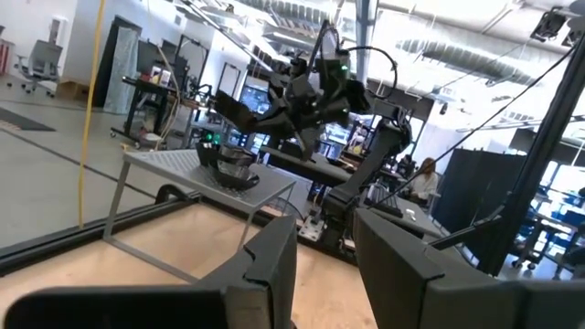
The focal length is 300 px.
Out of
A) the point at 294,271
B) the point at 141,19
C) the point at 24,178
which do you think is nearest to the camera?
the point at 294,271

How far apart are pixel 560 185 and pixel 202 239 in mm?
5069

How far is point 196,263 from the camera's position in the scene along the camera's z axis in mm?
512

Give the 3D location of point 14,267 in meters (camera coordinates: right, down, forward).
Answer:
(-0.347, 0.124, 0.362)

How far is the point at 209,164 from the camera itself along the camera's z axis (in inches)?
21.08

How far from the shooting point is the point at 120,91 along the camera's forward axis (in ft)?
15.05

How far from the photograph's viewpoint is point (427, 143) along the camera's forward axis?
15.150ft

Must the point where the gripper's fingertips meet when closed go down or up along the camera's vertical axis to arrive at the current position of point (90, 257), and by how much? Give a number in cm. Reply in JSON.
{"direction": "down", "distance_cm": 11.5}

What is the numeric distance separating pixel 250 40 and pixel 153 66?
1724mm

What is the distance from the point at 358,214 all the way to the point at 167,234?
55.9 centimetres

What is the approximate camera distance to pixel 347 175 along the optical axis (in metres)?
1.18

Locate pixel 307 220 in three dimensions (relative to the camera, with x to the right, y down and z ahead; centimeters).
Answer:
(3.7, 15.7, 86.8)

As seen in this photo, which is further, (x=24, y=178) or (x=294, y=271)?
(x=24, y=178)

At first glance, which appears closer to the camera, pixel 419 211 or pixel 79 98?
pixel 419 211

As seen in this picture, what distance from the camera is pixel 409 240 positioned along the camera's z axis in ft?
0.25

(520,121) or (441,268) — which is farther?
(520,121)

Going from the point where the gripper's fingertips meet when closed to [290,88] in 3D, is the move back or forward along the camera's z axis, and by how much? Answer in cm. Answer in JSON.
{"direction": "forward", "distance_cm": 44.4}

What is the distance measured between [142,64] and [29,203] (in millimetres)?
2520

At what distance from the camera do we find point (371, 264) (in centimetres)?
8.6

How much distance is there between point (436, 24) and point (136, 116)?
13.859 feet

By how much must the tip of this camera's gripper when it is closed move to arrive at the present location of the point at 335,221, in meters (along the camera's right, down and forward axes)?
(0.095, 0.121, 0.652)

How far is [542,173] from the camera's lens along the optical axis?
0.66 meters

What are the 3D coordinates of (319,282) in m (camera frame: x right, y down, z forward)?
(0.049, 0.231, 0.590)

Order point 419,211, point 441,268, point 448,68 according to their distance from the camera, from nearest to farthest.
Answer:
point 441,268
point 419,211
point 448,68

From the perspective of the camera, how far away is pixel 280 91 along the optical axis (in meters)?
0.58

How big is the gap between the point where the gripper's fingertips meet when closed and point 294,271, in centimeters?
2.3

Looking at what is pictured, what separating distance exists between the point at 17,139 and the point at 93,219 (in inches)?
68.04
